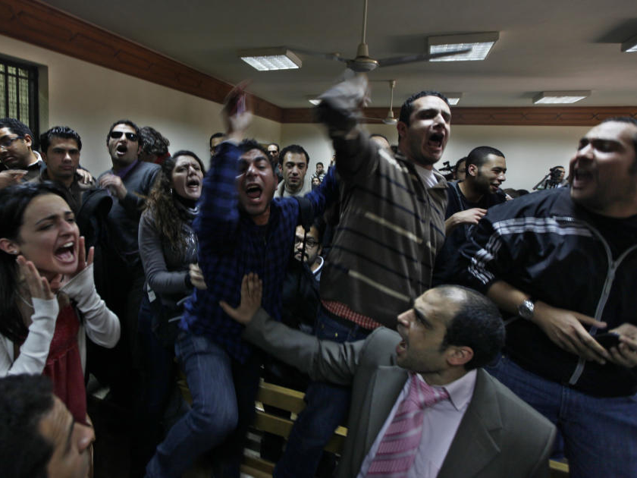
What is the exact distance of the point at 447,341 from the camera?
45.4 inches

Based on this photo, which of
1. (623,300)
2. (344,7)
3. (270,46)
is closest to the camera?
(623,300)

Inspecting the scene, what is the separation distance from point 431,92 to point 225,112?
845 mm

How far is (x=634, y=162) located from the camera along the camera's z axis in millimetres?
1121

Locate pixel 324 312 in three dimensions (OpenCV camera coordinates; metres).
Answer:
(0.02, 0.28, 1.44)

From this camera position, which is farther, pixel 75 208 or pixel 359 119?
pixel 75 208

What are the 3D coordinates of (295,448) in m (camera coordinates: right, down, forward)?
(-0.09, 0.76, 1.37)

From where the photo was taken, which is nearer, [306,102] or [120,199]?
[120,199]

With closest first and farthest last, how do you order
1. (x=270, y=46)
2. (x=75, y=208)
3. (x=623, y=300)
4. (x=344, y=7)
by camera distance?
1. (x=623, y=300)
2. (x=75, y=208)
3. (x=344, y=7)
4. (x=270, y=46)

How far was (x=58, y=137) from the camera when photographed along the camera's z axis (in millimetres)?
2210

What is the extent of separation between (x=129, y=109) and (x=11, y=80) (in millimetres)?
1543

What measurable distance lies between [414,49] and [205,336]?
204 inches

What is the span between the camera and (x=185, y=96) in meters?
6.57

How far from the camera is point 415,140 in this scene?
4.86ft

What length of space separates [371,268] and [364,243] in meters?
0.09

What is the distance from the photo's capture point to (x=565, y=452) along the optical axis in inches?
49.2

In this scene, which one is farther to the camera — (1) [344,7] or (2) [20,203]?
(1) [344,7]

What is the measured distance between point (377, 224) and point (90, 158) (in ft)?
15.3

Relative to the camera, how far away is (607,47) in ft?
16.4

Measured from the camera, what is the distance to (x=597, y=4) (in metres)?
3.79

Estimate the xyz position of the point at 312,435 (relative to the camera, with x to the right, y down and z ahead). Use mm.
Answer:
(-24, 705, 1352)

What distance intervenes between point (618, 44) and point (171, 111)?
6441 millimetres

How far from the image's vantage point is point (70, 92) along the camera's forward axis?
4331mm
